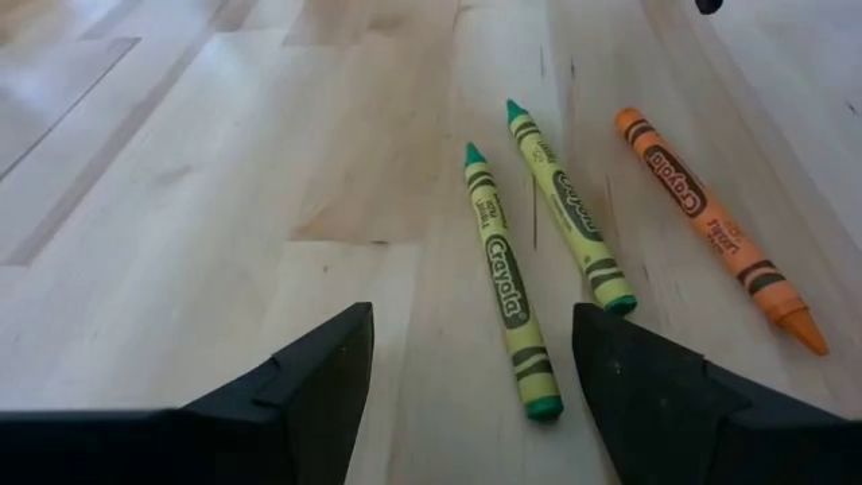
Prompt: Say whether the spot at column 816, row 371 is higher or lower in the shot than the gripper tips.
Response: Lower

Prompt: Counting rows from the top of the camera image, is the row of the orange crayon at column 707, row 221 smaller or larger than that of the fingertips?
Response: Smaller

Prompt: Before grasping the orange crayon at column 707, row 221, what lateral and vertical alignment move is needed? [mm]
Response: Right by 66 millimeters, then up by 20 millimeters

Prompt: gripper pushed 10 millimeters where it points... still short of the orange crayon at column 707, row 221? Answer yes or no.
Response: Yes

